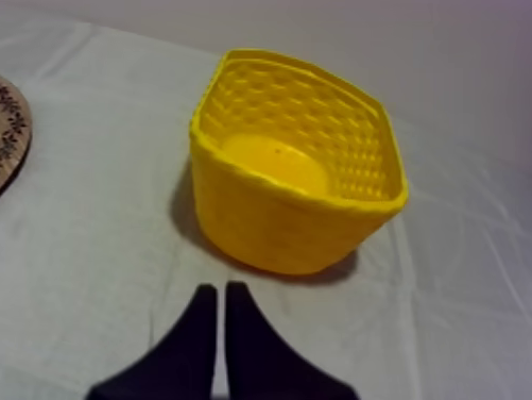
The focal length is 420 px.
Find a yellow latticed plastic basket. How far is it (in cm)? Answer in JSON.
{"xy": [298, 172], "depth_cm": 45.9}
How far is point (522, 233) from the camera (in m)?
0.532
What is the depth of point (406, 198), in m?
0.305
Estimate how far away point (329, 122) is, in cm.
45.6
